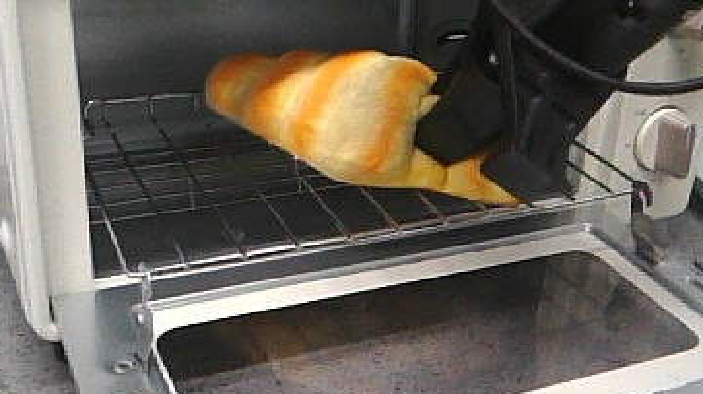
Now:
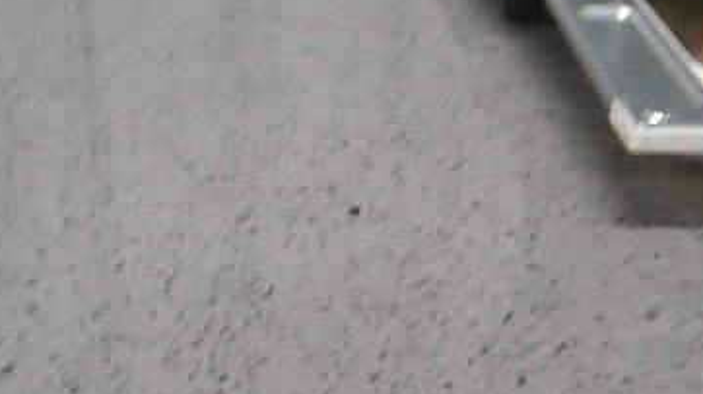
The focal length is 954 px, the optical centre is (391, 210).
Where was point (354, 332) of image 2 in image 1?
out of view
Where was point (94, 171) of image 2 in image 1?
out of view
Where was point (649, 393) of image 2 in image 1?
out of view
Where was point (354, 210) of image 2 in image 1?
out of view
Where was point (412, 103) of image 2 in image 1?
out of view
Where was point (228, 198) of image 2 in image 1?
out of view
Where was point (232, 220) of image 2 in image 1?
out of view
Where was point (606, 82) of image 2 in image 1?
out of view
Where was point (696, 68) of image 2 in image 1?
out of view
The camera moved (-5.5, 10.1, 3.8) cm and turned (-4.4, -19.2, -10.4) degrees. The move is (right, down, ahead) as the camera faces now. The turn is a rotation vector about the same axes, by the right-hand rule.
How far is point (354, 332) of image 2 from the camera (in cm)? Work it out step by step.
Same point in image 1: out of view, so can't triangulate
Depth by eye: about 22.8 cm
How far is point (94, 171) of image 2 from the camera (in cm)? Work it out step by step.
Same point in image 1: out of view, so can't triangulate
Depth by eye: about 28.8 cm
